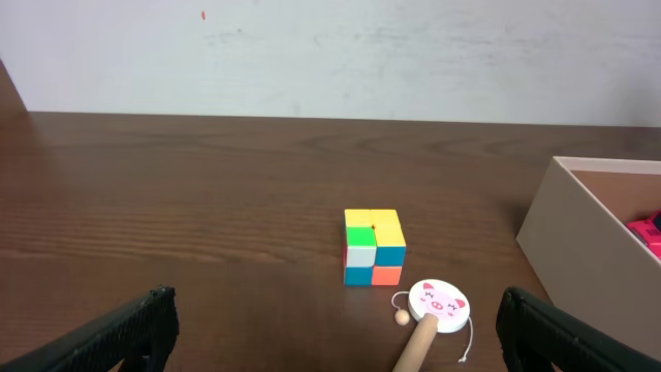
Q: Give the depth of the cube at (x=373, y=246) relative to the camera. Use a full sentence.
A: Along the camera's viewing axis, the cube at (x=373, y=246) is 27.9 cm out.
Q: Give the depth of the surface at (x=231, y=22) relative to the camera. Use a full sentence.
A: Along the camera's viewing axis, the surface at (x=231, y=22) is 52.9 cm out.
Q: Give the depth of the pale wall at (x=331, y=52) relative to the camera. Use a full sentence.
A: Along the camera's viewing axis, the pale wall at (x=331, y=52) is 55.4 cm out.
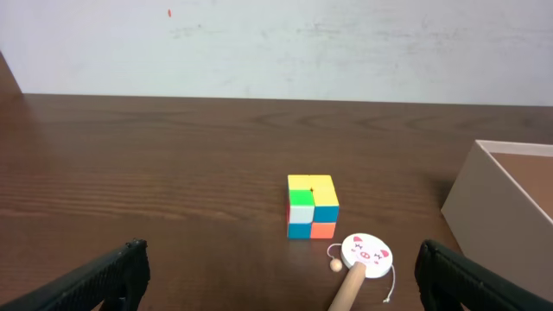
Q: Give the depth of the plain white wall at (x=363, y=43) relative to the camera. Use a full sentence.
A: Along the camera's viewing axis, the plain white wall at (x=363, y=43) is 55.2 cm out.
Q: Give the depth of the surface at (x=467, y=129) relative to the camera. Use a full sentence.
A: Along the camera's viewing axis, the surface at (x=467, y=129) is 52.9 cm out.
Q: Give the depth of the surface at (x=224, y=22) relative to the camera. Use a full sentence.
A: Along the camera's viewing axis, the surface at (x=224, y=22) is 53.3 cm out.
